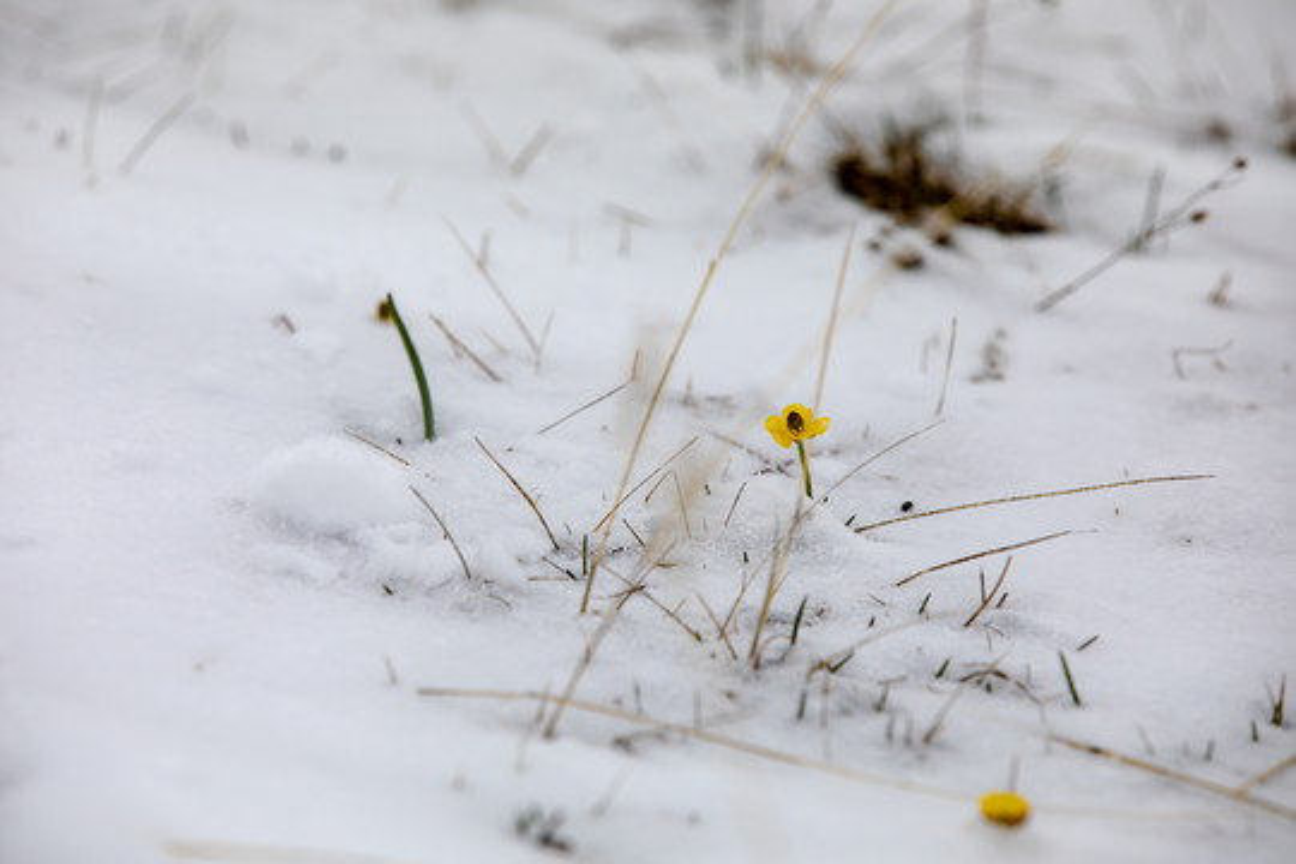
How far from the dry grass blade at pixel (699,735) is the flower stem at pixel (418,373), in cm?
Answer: approximately 19.4 cm
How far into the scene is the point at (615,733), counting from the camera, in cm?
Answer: approximately 37.0 cm
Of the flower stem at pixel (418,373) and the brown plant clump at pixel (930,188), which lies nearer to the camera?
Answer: the flower stem
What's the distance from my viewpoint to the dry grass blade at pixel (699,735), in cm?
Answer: approximately 36.1 cm
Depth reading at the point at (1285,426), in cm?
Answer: approximately 52.4 cm
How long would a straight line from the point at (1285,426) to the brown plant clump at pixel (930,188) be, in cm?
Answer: approximately 26.0 cm
